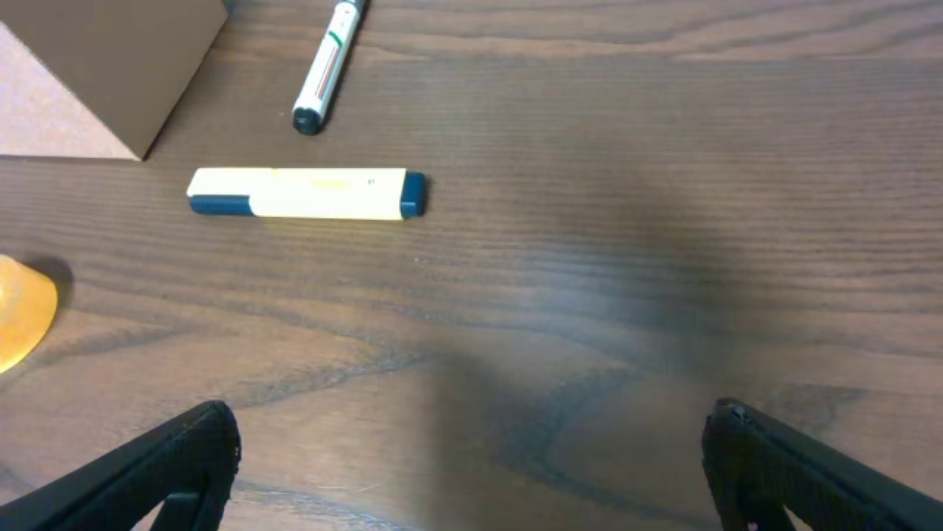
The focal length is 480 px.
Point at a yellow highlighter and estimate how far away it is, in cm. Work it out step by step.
Pixel: (270, 192)
Edges: (187, 193), (425, 193)
Size in pixels = 425 - 187 = 238 px
Physical size ≈ 11.7 cm
Depth = focal length · physical size / size in pixels = 480 · 11.7 / 238 = 23.6 cm
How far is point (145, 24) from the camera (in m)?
0.260
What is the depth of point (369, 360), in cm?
19.6
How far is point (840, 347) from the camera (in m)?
0.181
